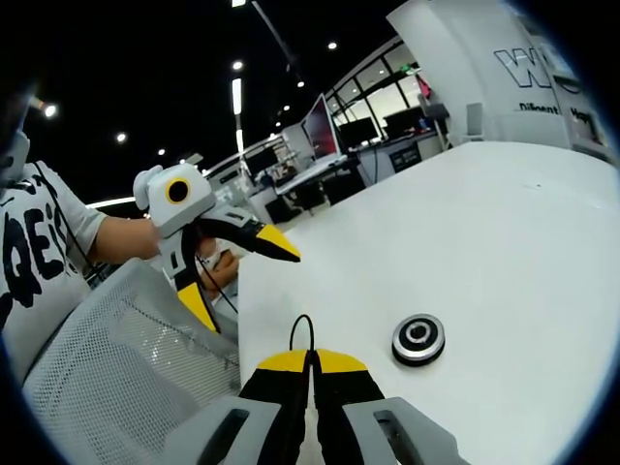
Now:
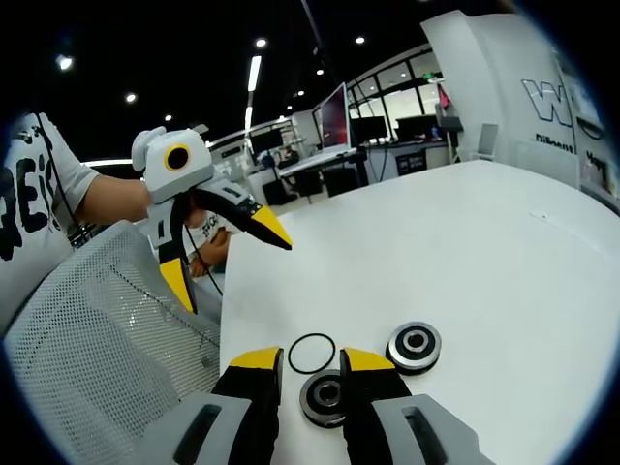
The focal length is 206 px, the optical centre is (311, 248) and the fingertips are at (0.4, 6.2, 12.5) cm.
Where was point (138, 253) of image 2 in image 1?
[153, 287]
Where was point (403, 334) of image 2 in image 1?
[406, 327]
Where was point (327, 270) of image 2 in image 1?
[336, 276]
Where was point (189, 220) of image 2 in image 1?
[200, 250]
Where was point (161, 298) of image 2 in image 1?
[181, 328]
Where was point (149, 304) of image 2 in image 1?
[170, 335]
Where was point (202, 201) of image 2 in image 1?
[209, 230]
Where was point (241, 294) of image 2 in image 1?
[256, 311]
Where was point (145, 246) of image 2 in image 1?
[160, 279]
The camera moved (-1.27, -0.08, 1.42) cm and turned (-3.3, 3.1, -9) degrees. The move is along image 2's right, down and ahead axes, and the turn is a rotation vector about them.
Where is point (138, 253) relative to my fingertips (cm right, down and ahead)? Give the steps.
Match in image 1: (153, 287)
Lens distortion: too large to triangulate
Depth by eye: about 18.9 cm
Right of the camera: about -21.6 cm
Down from the camera: about 0.6 cm
From the fingertips = (right, down, depth) - fingertips = (-21.6, 0.6, 18.9) - (0.4, 6.2, 12.5) = (-22.0, -5.6, 6.4) cm
Between the fingers? no
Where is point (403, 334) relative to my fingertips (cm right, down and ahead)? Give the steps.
Match in image 1: (406, 327)
Lens distortion: too large to triangulate
Depth by eye: about 13.5 cm
Right of the camera: about 7.0 cm
Down from the camera: about 6.5 cm
From the fingertips = (right, down, depth) - fingertips = (7.0, 6.5, 13.5) - (0.4, 6.2, 12.5) = (6.6, 0.3, 1.0) cm
Between the fingers? no
